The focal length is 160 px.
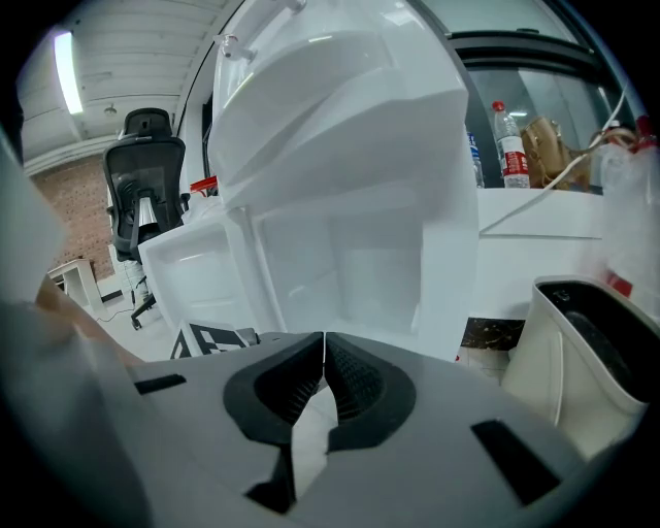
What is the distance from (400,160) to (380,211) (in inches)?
7.37

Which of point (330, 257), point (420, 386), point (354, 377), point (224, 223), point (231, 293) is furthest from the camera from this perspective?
point (330, 257)

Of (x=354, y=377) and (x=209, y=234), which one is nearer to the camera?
(x=354, y=377)

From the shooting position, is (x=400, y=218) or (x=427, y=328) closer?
(x=427, y=328)

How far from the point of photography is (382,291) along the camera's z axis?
0.327 metres

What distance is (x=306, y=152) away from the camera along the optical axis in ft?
0.316

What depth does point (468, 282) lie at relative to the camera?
3.49 inches

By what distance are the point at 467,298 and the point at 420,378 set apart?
7.8cm

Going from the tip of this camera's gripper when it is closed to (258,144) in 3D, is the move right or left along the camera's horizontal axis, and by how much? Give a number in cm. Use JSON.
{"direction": "left", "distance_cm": 5.5}

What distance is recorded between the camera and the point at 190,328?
105 mm

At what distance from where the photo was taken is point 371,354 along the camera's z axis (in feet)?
0.237

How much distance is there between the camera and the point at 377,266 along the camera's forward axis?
31.6cm

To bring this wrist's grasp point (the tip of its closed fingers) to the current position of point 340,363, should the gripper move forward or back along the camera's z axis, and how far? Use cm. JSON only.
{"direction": "back", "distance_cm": 2.4}

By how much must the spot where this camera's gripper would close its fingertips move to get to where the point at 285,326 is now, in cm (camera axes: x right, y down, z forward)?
(-8.4, 8.0, 19.0)

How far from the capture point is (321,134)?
0.254 feet

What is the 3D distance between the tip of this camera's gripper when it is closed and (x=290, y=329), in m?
0.232

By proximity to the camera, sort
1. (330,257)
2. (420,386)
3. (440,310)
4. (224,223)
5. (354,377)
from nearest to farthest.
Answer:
1. (420,386)
2. (354,377)
3. (440,310)
4. (224,223)
5. (330,257)

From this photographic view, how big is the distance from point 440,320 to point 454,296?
1.00 inches

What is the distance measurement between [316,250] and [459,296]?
289 mm

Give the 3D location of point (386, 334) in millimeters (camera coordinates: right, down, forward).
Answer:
(140, 183, 355)

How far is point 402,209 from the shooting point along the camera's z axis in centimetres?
25.1

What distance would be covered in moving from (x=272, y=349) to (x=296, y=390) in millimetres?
28

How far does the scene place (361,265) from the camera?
338 millimetres

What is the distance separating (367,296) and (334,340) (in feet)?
0.914

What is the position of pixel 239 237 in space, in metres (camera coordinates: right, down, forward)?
(-0.152, -0.039, 0.241)

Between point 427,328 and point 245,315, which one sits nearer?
point 427,328

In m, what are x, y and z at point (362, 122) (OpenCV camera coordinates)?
(0.018, -0.076, 0.067)
